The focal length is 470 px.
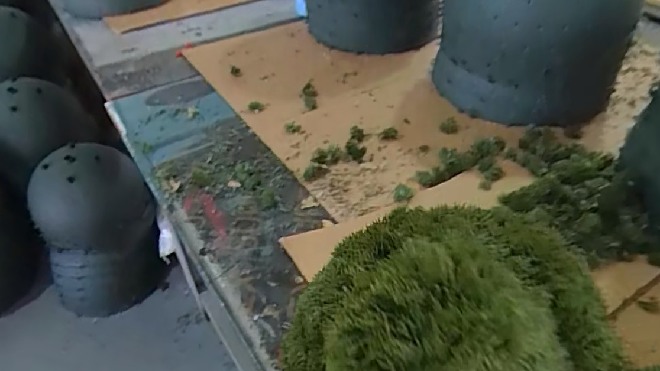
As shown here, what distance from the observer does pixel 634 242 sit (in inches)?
22.34

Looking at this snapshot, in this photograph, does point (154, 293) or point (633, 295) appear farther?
point (154, 293)

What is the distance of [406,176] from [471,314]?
576 millimetres

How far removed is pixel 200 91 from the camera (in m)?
1.03

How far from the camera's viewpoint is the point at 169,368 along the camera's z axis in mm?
1295

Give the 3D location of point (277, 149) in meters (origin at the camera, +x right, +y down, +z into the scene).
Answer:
(-0.093, -0.064, 0.828)

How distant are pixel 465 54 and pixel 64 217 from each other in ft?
3.90

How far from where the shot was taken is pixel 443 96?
0.90 metres

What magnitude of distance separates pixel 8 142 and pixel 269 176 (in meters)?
1.16

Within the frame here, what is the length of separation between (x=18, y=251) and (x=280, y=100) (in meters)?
1.09

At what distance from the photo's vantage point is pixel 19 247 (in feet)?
4.91

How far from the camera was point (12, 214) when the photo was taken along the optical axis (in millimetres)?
1500

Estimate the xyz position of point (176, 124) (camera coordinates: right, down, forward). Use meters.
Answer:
(-0.298, -0.119, 0.911)

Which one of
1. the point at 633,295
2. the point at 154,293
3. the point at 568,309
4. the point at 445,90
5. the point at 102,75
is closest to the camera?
the point at 568,309

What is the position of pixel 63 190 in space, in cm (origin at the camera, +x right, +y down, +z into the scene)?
(-75.6, 1.4, 133.1)

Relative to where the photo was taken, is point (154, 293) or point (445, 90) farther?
point (154, 293)

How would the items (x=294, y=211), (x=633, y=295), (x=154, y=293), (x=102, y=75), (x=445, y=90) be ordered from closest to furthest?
(x=633, y=295) < (x=294, y=211) < (x=445, y=90) < (x=102, y=75) < (x=154, y=293)

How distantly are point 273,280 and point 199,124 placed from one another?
42.7cm

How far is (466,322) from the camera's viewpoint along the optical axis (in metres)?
0.17

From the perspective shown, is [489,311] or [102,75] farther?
[102,75]

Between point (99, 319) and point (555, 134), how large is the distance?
1379mm

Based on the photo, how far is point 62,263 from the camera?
1411 millimetres

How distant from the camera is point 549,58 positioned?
2.317ft
